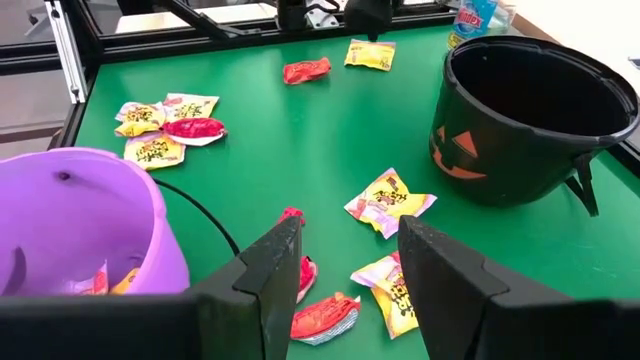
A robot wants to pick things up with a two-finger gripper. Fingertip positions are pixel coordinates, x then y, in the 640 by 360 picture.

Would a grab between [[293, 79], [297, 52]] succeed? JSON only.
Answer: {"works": false, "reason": "finger_hits_object"}

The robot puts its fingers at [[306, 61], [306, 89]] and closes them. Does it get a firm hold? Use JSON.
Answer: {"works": true}

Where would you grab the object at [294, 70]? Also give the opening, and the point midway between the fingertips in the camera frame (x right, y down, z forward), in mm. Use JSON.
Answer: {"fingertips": [[280, 73], [333, 70]], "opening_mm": 90, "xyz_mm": [-20, -179, 549]}

